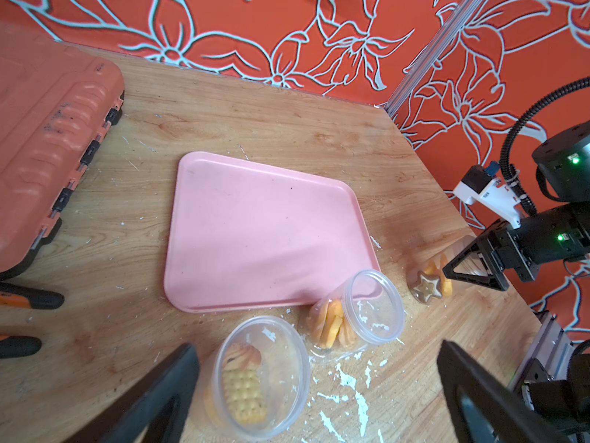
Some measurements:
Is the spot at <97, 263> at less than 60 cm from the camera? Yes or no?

Yes

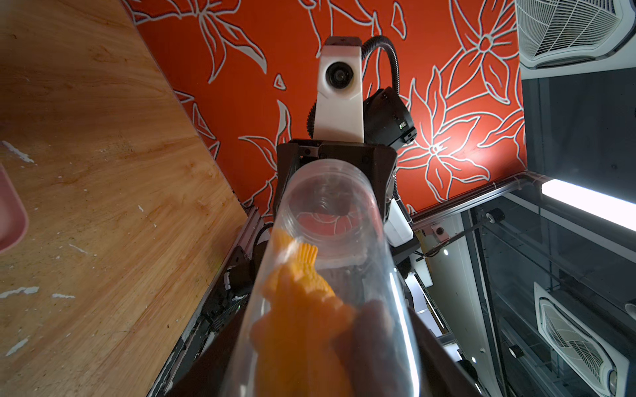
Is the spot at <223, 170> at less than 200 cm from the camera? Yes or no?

Yes

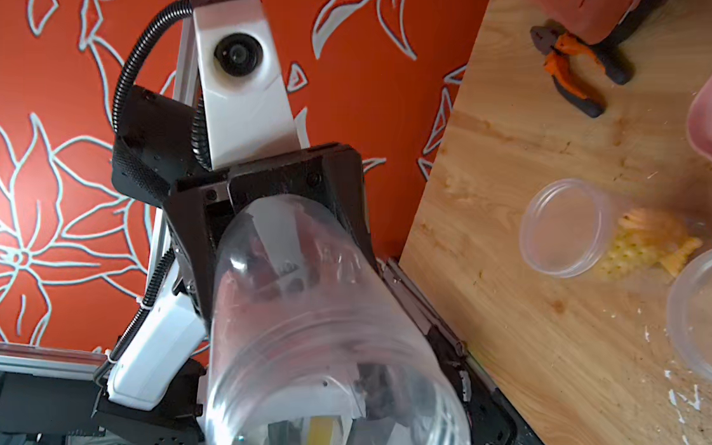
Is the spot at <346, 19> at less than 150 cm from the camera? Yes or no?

Yes

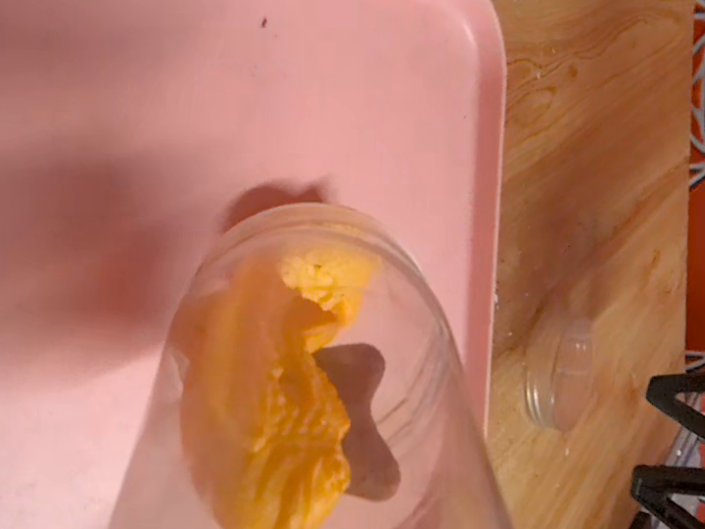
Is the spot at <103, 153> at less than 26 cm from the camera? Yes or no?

Yes

